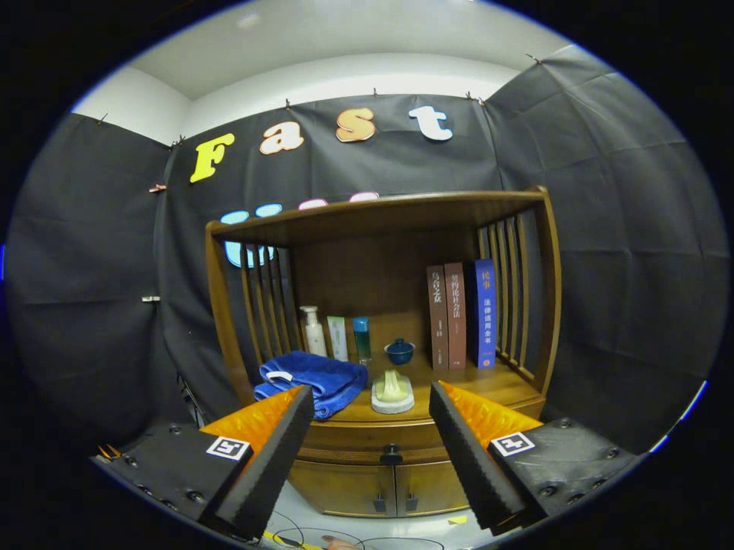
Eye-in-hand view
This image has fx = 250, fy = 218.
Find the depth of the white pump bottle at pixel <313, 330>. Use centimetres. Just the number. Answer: 59.9
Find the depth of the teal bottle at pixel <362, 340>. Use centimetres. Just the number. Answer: 59.5
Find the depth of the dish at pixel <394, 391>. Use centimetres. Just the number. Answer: 37.1
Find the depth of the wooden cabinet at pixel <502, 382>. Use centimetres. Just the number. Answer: 39.1
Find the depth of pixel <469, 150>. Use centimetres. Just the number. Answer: 108.1
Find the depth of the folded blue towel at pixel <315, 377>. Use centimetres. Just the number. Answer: 40.9
